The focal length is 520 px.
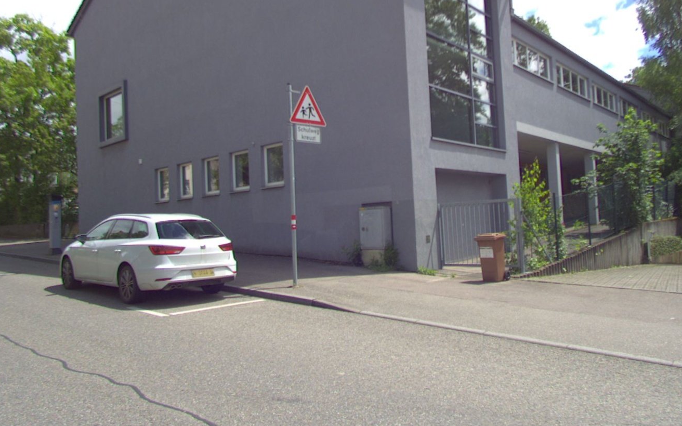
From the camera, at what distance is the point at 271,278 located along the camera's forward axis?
1044 cm

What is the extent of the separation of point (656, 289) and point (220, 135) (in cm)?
1279

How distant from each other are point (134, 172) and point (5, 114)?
46.8 feet

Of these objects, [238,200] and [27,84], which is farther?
[27,84]

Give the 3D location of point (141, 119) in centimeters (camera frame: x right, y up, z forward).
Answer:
(-773, 352, 2025)

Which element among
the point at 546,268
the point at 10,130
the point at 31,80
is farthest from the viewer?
the point at 31,80

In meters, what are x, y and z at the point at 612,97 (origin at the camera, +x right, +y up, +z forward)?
(13.58, 5.61, 25.36)

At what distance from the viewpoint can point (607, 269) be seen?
12.9 metres

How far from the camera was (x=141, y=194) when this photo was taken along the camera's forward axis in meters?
20.3

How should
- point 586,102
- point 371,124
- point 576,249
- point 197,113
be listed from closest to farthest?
1. point 371,124
2. point 576,249
3. point 197,113
4. point 586,102

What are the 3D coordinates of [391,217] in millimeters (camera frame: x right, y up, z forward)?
(1189, -95, 12089)

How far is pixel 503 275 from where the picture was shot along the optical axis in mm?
10073

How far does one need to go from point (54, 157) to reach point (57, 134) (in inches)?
225

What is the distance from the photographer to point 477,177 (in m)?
14.8

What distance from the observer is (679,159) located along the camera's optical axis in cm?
2382

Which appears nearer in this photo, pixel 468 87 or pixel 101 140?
pixel 468 87

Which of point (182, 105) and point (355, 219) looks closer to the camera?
point (355, 219)

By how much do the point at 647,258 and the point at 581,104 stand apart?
7.01 metres

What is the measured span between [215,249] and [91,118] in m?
17.8

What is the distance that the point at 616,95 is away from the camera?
25.3 meters

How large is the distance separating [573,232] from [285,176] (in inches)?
307

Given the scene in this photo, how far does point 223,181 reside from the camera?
1654 centimetres

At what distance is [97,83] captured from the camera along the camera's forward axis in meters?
23.0
